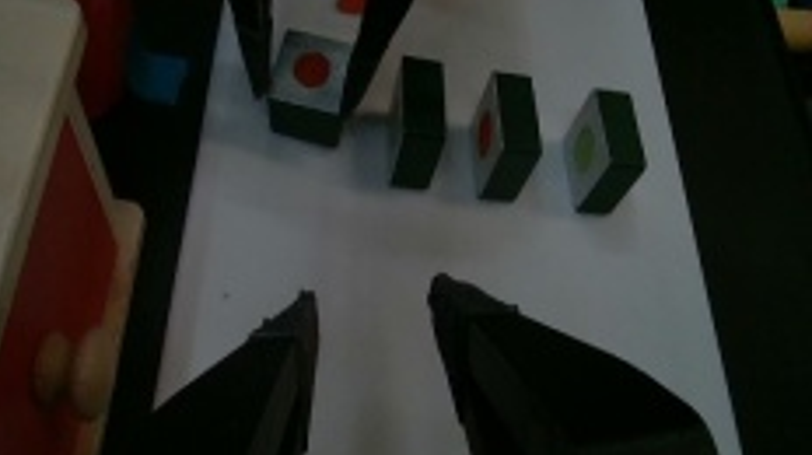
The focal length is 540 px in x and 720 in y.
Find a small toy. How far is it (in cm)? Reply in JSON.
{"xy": [603, 148], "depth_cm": 26.0}
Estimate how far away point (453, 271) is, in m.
0.26
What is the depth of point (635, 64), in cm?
33.1
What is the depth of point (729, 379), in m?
0.26
